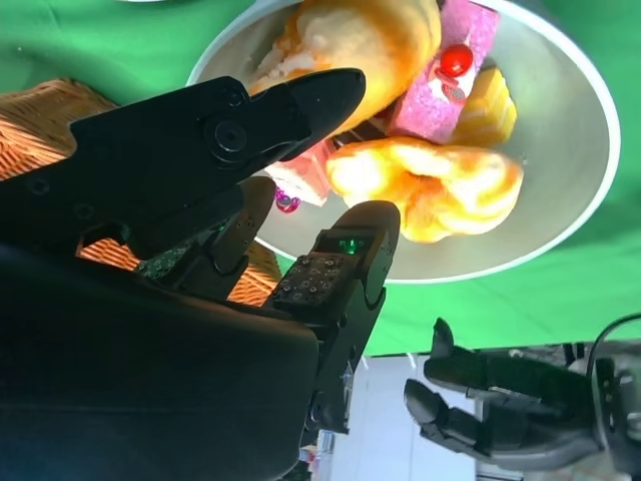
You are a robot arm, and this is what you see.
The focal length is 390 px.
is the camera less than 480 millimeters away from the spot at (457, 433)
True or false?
True

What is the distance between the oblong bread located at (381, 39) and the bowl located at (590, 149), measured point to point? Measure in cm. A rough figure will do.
It comes to 11 centimeters.

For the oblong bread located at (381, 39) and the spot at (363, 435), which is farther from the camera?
That's the spot at (363, 435).

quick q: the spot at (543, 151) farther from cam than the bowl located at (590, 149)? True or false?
True

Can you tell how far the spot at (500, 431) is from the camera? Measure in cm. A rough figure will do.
Looks like 27 centimeters.

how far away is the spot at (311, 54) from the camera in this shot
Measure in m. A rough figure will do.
About 0.14 meters from the camera.

